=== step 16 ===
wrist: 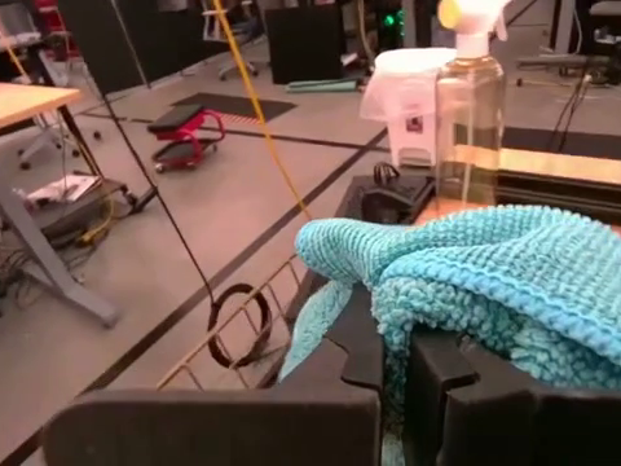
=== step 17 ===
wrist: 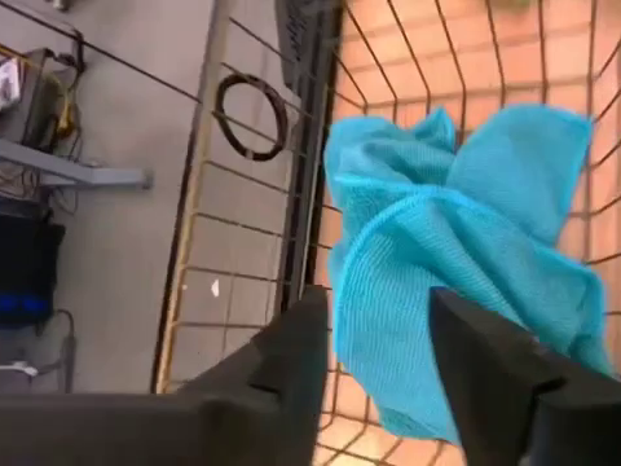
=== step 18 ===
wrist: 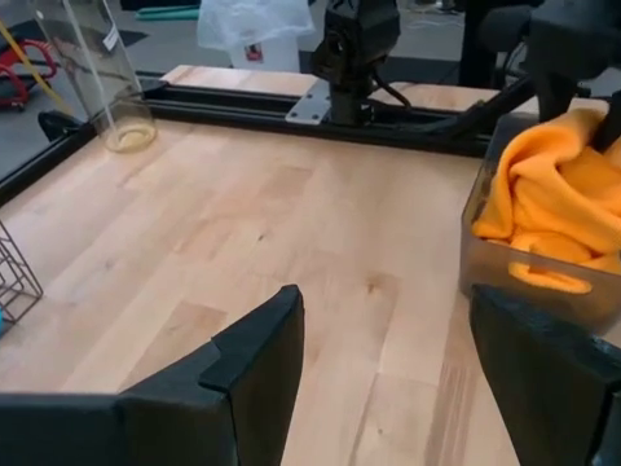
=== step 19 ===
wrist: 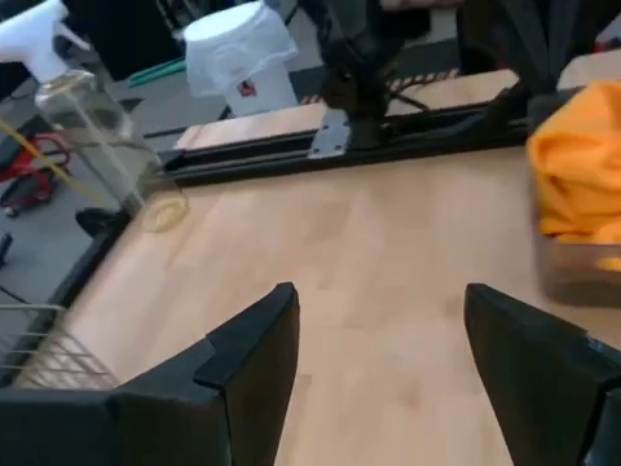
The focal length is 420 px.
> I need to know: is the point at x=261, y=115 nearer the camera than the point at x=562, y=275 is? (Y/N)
N
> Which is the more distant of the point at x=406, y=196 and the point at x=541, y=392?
The point at x=406, y=196 is more distant.
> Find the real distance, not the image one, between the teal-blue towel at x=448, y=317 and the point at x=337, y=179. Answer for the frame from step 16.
It's about 2.48 m.
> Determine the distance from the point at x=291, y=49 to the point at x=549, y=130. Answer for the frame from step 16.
roughly 2.48 m
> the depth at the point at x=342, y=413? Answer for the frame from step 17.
It's about 0.27 m away.
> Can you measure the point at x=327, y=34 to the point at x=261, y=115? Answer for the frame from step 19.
About 0.32 m apart.
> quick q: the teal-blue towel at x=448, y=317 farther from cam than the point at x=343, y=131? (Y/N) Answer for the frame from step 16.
N
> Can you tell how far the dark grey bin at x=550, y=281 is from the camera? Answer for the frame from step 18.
Close to 0.28 m.
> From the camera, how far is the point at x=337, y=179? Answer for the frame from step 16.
2.52 m from the camera.
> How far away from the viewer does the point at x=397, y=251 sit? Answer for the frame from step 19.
Looks like 0.42 m.
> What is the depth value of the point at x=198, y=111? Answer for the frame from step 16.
That's 3.05 m.
